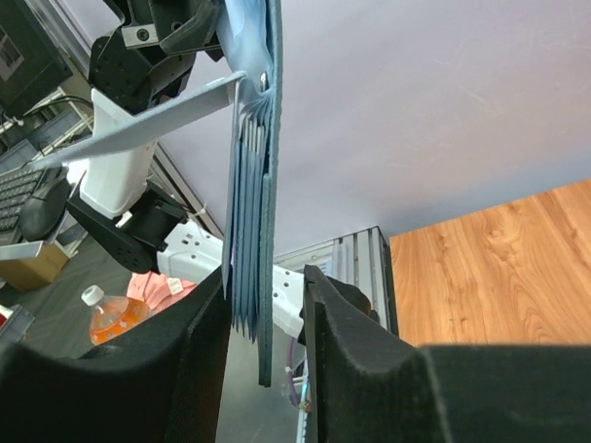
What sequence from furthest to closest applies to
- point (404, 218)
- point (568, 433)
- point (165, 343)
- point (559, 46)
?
point (404, 218) → point (559, 46) → point (165, 343) → point (568, 433)

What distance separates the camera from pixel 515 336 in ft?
1.667

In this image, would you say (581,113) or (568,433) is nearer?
(568,433)

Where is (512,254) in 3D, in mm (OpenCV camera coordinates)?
(311, 47, 604)

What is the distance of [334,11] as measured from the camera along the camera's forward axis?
0.590m

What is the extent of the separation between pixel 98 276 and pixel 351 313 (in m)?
3.564

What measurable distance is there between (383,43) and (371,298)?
1.258 ft

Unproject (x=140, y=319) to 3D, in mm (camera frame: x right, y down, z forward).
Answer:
(-256, 162, 681)

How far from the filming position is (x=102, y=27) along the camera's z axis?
25.03 inches

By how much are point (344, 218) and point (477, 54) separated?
0.349 m

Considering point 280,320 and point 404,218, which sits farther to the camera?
point 404,218

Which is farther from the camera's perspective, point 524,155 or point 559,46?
point 524,155

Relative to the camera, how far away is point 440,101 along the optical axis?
25.50 inches

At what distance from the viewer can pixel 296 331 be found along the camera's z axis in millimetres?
487

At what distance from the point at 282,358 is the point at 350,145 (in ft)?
1.187

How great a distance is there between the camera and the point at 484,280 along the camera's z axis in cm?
59.0

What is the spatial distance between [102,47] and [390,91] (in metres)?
0.449

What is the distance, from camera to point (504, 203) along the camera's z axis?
0.733 metres

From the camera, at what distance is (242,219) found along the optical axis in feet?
0.390

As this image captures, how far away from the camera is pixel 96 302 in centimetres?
66.2

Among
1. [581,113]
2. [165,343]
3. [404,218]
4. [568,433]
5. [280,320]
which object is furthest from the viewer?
[404,218]

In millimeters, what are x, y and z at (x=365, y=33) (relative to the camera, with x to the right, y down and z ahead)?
(100, -270, 602)

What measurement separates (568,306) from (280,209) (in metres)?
0.479
